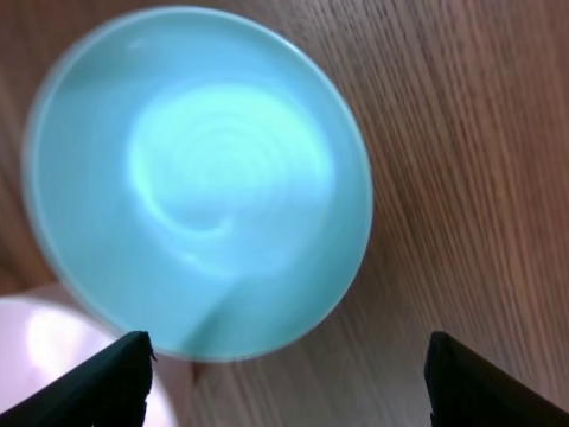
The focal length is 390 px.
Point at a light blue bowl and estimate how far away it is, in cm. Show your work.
Location: (199, 179)
Edge pixels: (38, 97), (358, 265)
Size in pixels = √((358 − 38)² + (265 − 97)²) = 361 px
Real size ≈ 16.6 cm
Depth = focal length × real size / size in pixels = 390 × 16.6 / 361 = 17.9 cm
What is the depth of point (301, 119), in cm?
16.4
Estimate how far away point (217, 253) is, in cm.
18.6
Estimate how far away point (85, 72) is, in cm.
16.3
